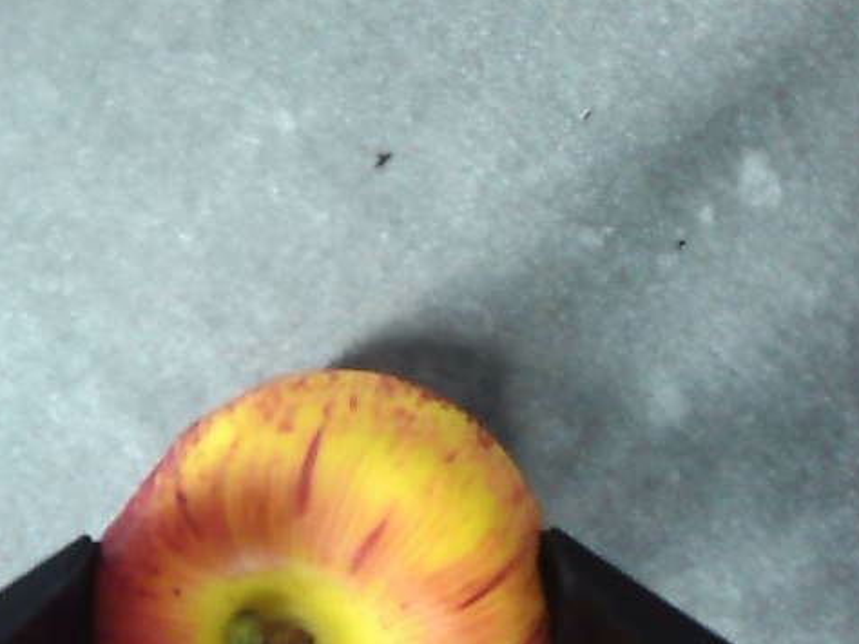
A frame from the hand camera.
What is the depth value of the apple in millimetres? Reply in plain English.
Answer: Measured from the camera, the apple is 101 millimeters away.
